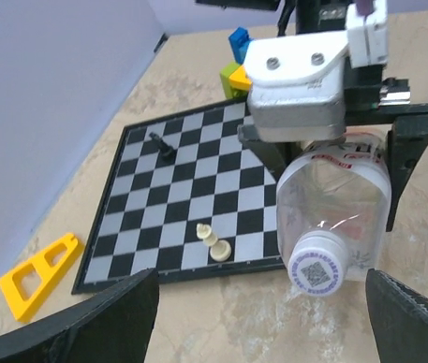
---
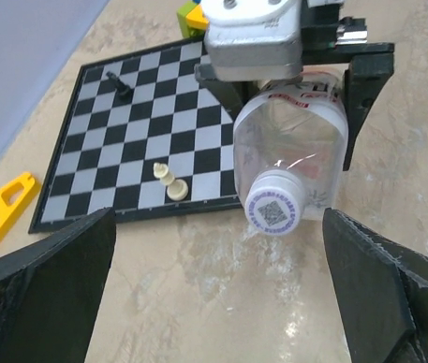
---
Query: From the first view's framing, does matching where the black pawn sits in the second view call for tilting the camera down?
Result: yes
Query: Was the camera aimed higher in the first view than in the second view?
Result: yes
